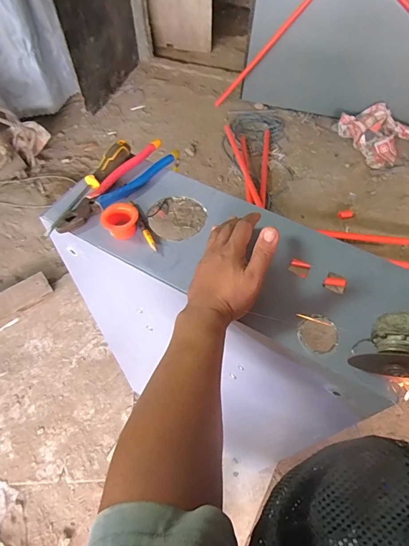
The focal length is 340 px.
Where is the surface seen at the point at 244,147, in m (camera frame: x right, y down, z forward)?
(0.268, -0.841, 2.284)

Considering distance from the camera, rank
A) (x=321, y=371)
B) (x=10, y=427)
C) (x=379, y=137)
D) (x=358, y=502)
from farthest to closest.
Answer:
(x=379, y=137), (x=10, y=427), (x=321, y=371), (x=358, y=502)

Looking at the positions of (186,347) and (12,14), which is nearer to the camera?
(186,347)

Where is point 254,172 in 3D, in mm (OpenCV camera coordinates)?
(323, -643, 2194)

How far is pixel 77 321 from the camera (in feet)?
5.010

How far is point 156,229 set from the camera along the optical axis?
1823mm

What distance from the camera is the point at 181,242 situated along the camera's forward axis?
1.718 ft

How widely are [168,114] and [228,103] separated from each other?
0.529 metres

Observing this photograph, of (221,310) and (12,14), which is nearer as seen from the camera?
(221,310)

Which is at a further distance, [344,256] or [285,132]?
[285,132]

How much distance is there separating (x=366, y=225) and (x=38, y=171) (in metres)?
2.015

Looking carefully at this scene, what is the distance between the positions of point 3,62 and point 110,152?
233.5 cm

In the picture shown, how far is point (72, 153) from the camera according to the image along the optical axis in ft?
7.552

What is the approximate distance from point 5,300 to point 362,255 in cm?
151.3

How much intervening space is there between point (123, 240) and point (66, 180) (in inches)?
71.73

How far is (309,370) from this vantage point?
444 mm

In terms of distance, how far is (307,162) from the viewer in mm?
2268

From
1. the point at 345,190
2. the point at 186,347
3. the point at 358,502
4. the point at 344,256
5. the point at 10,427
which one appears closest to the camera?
the point at 358,502

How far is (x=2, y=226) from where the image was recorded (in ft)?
5.943

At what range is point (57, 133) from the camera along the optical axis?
244.8cm

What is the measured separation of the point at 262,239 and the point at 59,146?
2.383 meters

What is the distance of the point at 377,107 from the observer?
2.367 m

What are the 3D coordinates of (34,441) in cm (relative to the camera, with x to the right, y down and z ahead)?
(-62.3, 61.5, 125.1)
